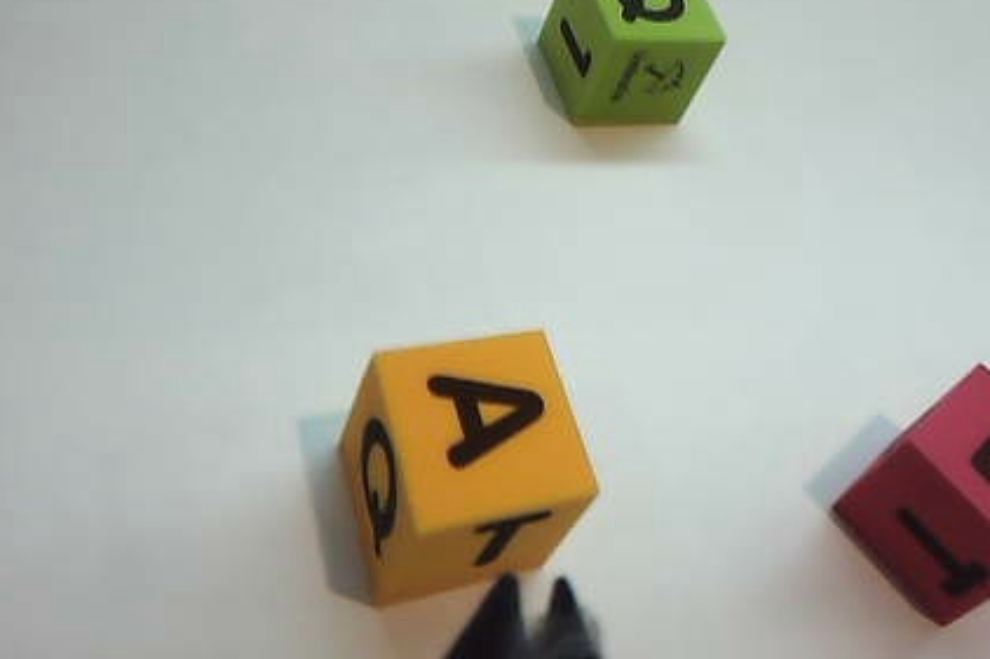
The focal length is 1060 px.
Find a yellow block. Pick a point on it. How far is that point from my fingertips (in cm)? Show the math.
Where the fingertips would meet: pixel (530, 619), depth ≈ 9.5 cm
Yellow block: pixel (465, 460), depth ≈ 26.8 cm
Ahead = object depth - fingertip depth = 26.8 - 9.5 = 17.3 cm
Right of the fingertips ≈ -3.3 cm
Down from the fingertips ≈ 3.0 cm
Total distance = √(ahead² + right² + down²) = √(17.3² + (-3.3)² + 3.0²) = 17.9 cm
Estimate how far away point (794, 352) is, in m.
0.399
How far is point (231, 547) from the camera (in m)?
0.285
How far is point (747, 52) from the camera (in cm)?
51.0
